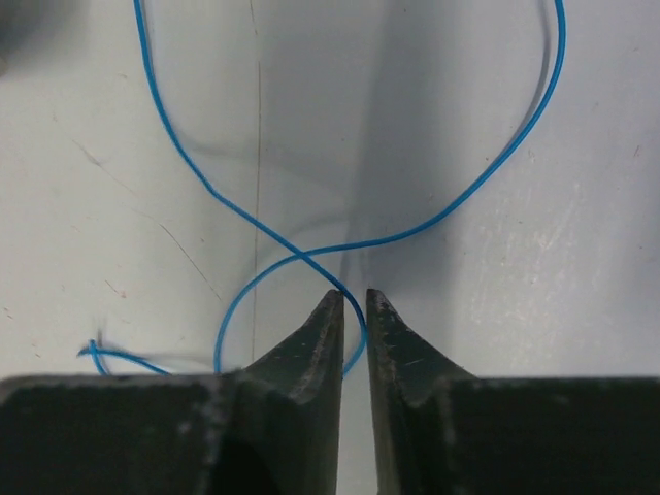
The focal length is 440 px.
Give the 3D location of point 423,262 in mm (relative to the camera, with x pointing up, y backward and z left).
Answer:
(-5, -150, -32)

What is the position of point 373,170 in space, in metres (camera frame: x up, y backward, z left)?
(0.026, -0.149, -0.015)

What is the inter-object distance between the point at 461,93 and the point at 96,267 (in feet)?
0.49

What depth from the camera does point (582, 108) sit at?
0.431 feet

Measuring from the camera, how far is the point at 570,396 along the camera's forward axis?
3.3 centimetres

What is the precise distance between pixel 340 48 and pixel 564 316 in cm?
11.5

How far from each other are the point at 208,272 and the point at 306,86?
76 mm

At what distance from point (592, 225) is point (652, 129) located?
33mm

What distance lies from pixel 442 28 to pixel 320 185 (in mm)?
63

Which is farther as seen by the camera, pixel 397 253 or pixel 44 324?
pixel 44 324

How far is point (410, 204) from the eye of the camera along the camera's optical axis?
14.8 cm

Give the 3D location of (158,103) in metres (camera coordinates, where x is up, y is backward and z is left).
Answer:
(0.051, -0.162, 0.061)

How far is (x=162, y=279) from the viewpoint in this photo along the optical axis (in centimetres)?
17.3

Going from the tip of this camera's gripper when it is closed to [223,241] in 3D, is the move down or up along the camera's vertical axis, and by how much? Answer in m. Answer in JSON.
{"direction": "up", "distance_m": 0.020}

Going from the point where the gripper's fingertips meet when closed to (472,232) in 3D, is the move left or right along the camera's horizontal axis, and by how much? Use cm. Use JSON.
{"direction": "right", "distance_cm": 3.9}

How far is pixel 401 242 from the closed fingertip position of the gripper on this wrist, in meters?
0.03

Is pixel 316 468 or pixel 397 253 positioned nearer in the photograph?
pixel 316 468

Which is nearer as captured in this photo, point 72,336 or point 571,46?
point 571,46

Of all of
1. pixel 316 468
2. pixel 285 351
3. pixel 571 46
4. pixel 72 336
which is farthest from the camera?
pixel 72 336

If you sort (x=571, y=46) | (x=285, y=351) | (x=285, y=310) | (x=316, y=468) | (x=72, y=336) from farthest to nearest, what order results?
(x=72, y=336) → (x=285, y=310) → (x=571, y=46) → (x=285, y=351) → (x=316, y=468)

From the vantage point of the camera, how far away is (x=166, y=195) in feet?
0.55

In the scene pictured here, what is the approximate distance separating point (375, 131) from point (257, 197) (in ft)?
0.16

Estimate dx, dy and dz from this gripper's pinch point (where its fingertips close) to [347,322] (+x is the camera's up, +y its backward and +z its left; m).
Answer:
(-0.009, -0.010, 0.002)

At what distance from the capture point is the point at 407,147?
0.14m

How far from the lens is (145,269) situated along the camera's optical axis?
0.572ft

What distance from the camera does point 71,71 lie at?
0.17 meters

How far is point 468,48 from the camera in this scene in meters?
0.14
